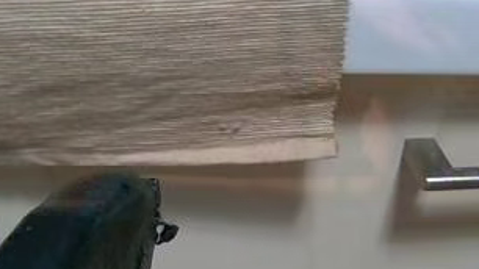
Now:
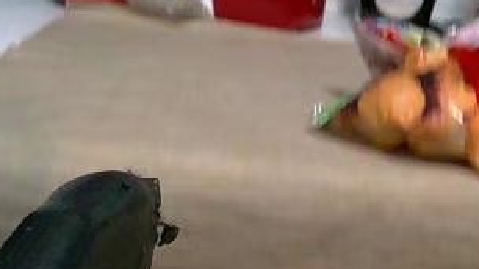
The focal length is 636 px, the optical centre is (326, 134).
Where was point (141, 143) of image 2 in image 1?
out of view
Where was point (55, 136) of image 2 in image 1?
out of view
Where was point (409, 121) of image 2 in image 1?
out of view
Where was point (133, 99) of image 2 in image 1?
out of view
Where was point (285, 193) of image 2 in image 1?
out of view
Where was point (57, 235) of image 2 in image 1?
on the gripper
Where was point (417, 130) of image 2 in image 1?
out of view
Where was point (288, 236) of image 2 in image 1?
out of view
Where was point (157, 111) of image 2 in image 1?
out of view
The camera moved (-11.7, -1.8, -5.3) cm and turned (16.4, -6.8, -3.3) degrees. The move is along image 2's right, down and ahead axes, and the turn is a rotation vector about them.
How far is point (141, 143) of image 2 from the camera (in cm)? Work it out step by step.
In image 1: out of view, so can't triangulate
Estimated depth ≈ 26.1 cm
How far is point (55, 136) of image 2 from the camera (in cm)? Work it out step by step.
In image 1: out of view, so can't triangulate
Estimated depth ≈ 25.6 cm
